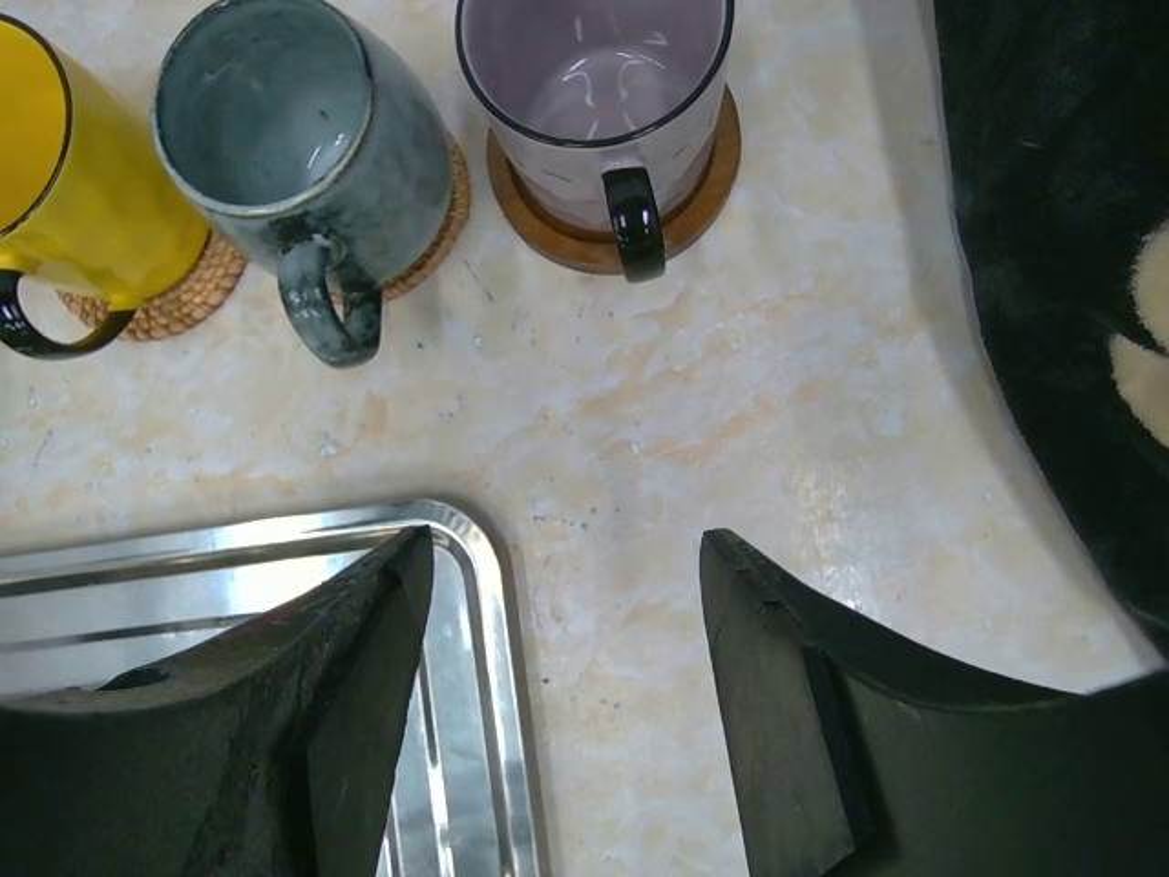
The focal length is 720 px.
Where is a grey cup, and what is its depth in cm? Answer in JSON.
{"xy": [298, 132], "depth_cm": 30.5}
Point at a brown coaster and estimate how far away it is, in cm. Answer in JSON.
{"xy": [574, 247], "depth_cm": 30.5}
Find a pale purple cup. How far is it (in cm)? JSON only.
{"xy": [598, 92], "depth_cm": 29.9}
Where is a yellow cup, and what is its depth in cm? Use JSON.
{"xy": [95, 220], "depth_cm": 26.5}
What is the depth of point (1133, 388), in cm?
21.5
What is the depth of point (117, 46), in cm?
35.1
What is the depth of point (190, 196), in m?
0.236
